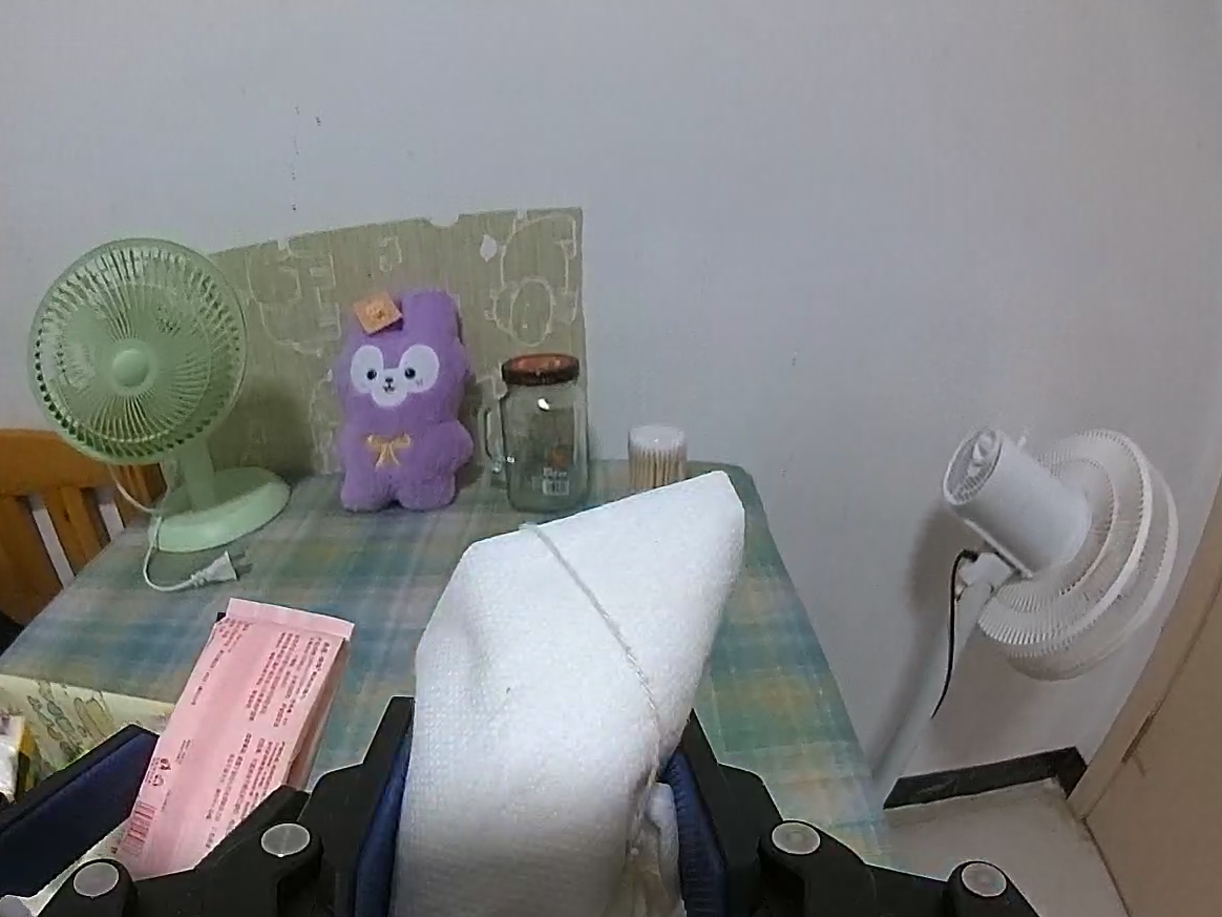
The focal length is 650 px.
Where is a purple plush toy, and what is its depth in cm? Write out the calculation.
Location: (400, 377)
Edge pixels: (342, 402), (461, 398)
Span in the image = sqrt((461 - 342)^2 + (402 - 398)^2) = 119 px
Actual span ≈ 11.9 cm
Depth = focal length * actual span / span in the image = 650 * 11.9 / 119 = 65.0 cm
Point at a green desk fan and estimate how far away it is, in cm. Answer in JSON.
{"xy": [138, 334], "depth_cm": 45.9}
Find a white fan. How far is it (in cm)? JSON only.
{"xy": [1077, 524], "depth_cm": 49.0}
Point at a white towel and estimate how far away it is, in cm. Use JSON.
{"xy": [564, 647], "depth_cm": 9.4}
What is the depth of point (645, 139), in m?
0.53
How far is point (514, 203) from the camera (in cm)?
57.8
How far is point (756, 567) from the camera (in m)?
0.52
